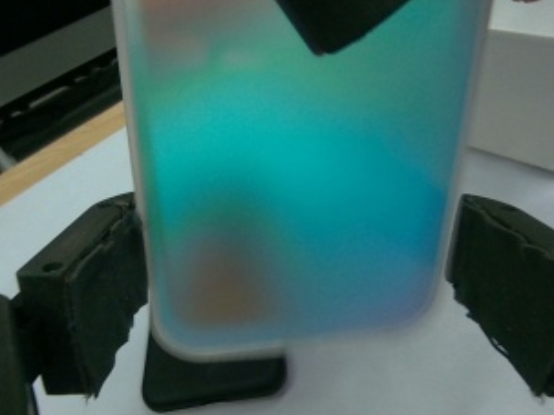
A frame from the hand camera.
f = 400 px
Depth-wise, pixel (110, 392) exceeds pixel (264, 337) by 115 millimeters.
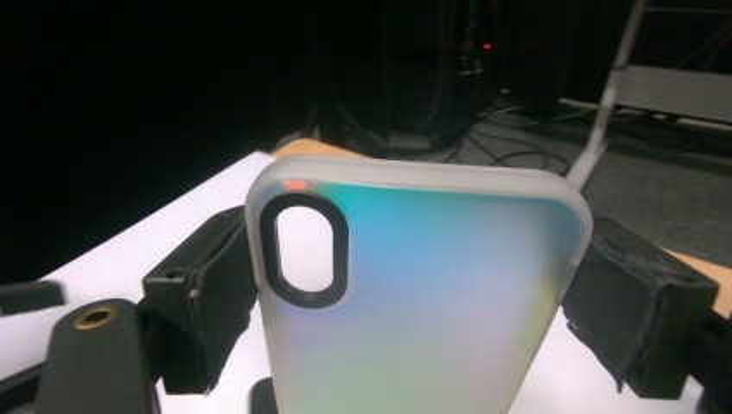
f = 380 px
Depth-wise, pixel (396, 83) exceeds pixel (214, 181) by 998 millimeters.
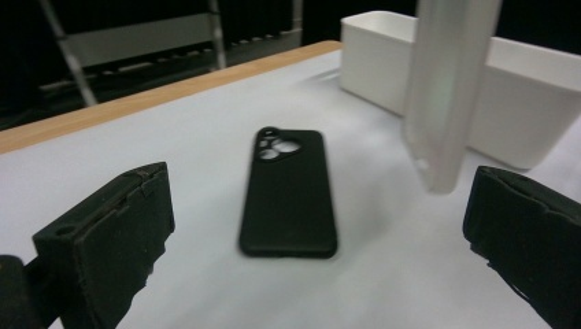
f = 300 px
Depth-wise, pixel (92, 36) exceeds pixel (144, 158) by 1068 millimeters.
